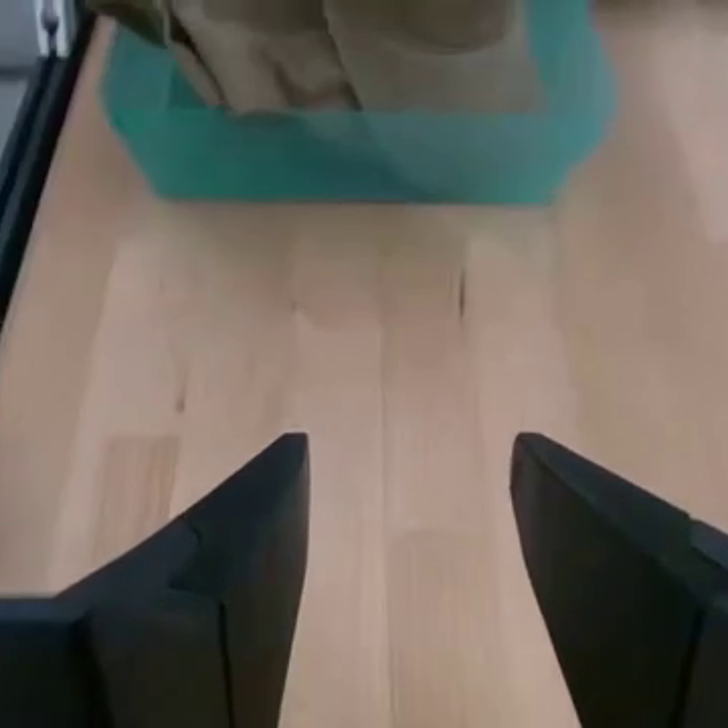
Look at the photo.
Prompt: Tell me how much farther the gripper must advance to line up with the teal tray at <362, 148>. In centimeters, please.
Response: 26.7 cm.

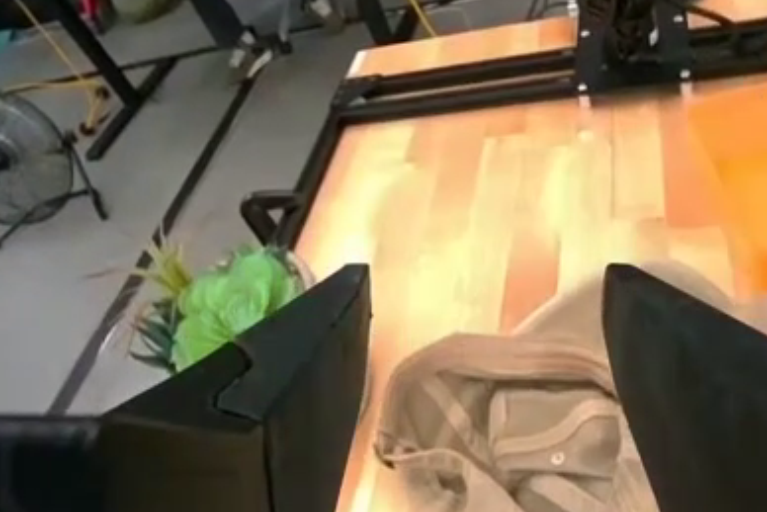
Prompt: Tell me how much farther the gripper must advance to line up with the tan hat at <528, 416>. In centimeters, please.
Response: 26.4 cm.

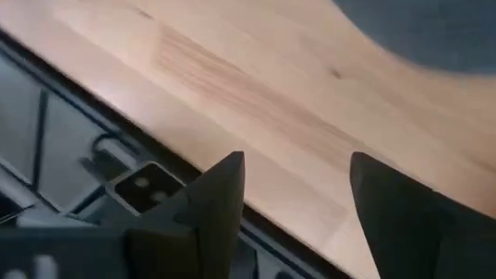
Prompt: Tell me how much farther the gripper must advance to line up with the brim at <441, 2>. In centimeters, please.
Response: 6.3 cm.

